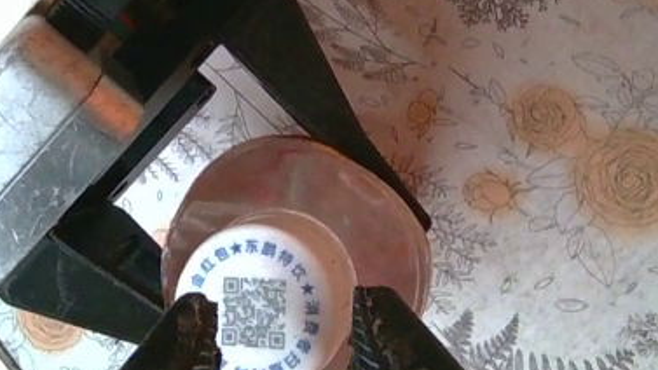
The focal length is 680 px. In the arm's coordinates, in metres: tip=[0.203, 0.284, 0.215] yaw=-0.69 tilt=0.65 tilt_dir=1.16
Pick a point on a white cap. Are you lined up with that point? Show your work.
White cap: at (274, 315)
Going straight down, the gripper lands at: (304, 306)
Error right in the image ≈ -0.004 m
Error up in the image ≈ -0.001 m
Image right, in the arm's axes = (cos(yaw), sin(yaw)) = (cos(-0.69), sin(-0.69)) = (0.771, -0.637)
Image up, in the arm's axes = (-sin(yaw), cos(yaw)) = (0.637, 0.771)
Move = error right · image right + error up · image up = -0.004 · (0.771, -0.637) + (-0.001) · (0.637, 0.771) = (-0.004, 0.002) m
New position = tip + move = (0.203, 0.284) + (-0.004, 0.002) = (0.199, 0.286) m
Distance to move = √((-0.004)² + 0.002²) = 0.004 m
Lined up (within 0.02 m)? 0.004 < 0.02, so yes
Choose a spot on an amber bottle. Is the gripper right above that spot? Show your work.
Amber bottle: at (391, 260)
Going straight down, the gripper lands at: (304, 306)
Error right in the image ≈ 0.012 m
Error up in the image ≈ 0.004 m
Image right, in the arm's axes = (cos(yaw), sin(yaw)) = (cos(-0.69), sin(-0.69)) = (0.771, -0.637)
Image up, in the arm's axes = (-sin(yaw), cos(yaw)) = (0.637, 0.771)
Move = error right · image right + error up · image up = 0.012 · (0.771, -0.637) + 0.004 · (0.637, 0.771) = (0.012, -0.005) m
New position = tip + move = (0.203, 0.284) + (0.012, -0.005) = (0.215, 0.279) m
Distance to move = √(0.012² + (-0.005)²) = 0.013 m
Lined up (within 0.02 m)? 0.013 < 0.02, so yes
